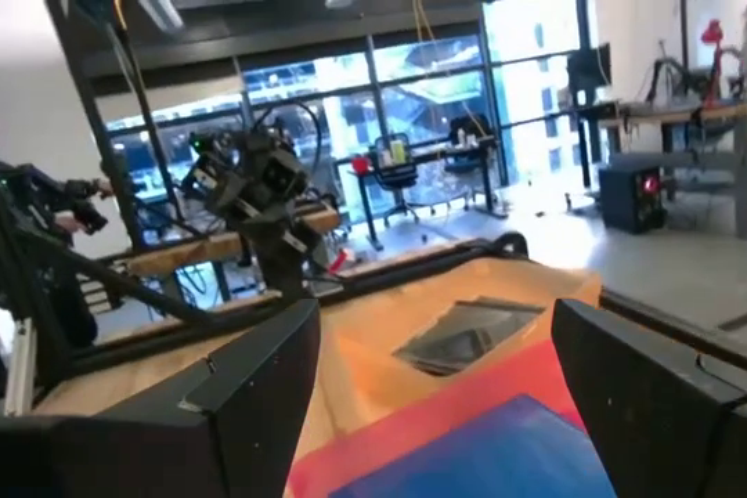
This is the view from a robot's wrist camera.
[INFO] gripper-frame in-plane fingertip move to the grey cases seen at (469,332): right 5.7 centimetres; down 19.4 centimetres
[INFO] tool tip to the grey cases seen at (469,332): 37.7 centimetres
